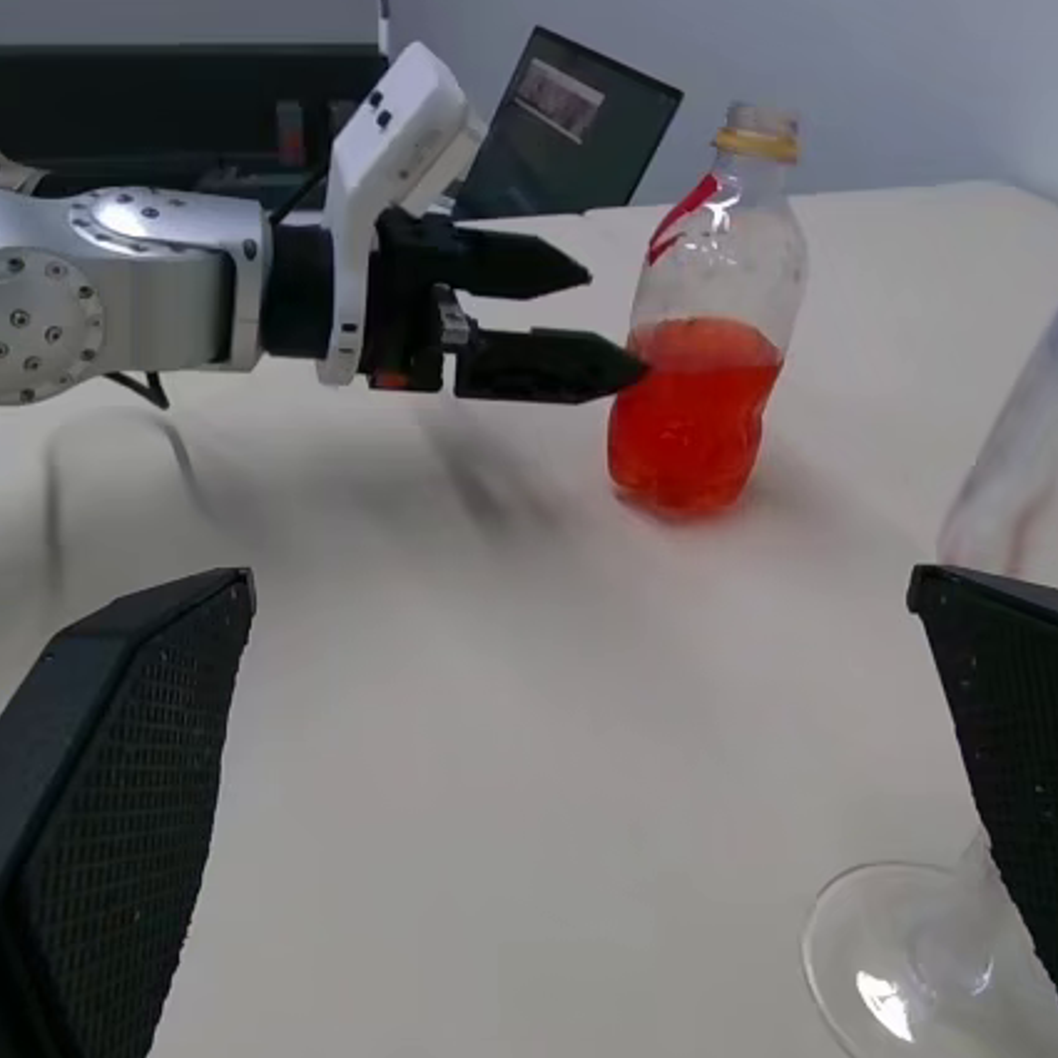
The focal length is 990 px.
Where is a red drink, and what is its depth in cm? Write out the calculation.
Pixel: (688, 424)
Edges: (665, 514), (714, 320)
Apparent size = √((714 − 665)² + (514 − 320)²) = 200 px
Physical size ≈ 7.9 cm
Depth = focal length × physical size / apparent size = 990 × 7.9 / 200 = 39.1 cm
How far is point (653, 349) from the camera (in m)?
0.365
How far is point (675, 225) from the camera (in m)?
0.352
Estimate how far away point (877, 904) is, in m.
0.248
